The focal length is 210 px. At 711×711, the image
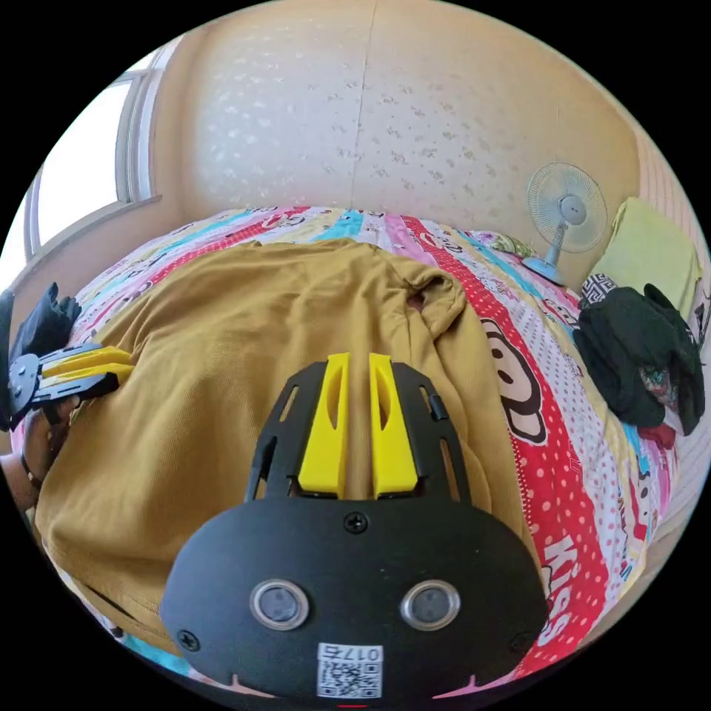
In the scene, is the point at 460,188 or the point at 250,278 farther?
the point at 460,188

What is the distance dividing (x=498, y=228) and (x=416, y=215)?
56.9 centimetres

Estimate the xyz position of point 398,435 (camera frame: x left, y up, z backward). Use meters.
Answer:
(-0.016, -0.027, -0.074)

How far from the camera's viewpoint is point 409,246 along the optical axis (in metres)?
0.580

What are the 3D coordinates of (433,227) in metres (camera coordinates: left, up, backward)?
(-0.430, 0.740, -0.959)

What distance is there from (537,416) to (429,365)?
143 mm

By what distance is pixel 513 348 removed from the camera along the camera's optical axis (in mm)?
250

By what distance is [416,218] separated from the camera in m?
1.051

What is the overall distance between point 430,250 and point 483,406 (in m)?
0.617

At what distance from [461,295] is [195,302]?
0.357m

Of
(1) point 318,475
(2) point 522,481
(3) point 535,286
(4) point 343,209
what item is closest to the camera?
(1) point 318,475

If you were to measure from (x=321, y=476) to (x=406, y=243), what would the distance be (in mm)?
747

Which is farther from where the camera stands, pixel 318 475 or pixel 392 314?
pixel 392 314

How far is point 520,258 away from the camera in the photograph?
87.9 cm

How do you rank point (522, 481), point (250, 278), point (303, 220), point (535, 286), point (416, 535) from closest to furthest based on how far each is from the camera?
point (416, 535) → point (522, 481) → point (250, 278) → point (535, 286) → point (303, 220)

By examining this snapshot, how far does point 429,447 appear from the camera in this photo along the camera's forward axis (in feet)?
0.226

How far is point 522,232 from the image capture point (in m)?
0.981

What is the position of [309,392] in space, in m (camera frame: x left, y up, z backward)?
(0.020, -0.013, -0.089)

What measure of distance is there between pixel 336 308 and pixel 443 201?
1278mm

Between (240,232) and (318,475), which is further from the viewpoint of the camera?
(240,232)

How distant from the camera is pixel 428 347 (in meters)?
0.191

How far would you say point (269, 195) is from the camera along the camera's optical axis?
3.292 ft

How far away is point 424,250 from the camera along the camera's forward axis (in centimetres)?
57.8
